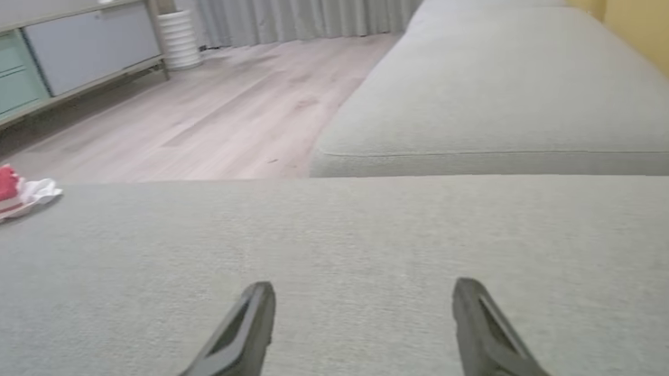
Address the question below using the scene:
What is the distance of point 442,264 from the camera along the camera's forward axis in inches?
11.05

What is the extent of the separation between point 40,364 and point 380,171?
1.450 ft

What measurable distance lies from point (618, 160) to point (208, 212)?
466 millimetres

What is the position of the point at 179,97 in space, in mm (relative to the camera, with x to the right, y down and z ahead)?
(-863, -492, 2631)

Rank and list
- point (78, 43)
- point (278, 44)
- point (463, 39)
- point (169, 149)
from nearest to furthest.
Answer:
point (463, 39)
point (169, 149)
point (78, 43)
point (278, 44)

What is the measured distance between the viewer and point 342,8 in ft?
12.126

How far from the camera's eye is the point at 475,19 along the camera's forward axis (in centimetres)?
124.5

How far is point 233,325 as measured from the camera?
9.6 cm

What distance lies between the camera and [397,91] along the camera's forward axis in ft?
2.454

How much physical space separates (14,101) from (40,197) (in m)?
1.999

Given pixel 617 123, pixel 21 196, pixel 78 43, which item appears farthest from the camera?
pixel 78 43

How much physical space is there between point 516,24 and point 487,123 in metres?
0.645

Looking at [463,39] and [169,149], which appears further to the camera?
[169,149]

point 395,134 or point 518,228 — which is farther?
point 395,134

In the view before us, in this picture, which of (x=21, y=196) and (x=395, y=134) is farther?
(x=395, y=134)

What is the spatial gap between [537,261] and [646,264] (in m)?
0.064

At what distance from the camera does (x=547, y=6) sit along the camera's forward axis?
144.4cm

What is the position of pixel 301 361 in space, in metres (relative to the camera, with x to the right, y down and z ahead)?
(-0.018, 0.091, 0.226)

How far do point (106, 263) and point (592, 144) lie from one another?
53.2 centimetres

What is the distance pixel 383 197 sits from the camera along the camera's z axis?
0.393 metres

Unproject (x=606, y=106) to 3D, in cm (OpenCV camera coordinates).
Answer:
(35.5, -10.7, 58.4)

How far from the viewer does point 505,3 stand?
1.552 metres

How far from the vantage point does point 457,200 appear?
369 millimetres
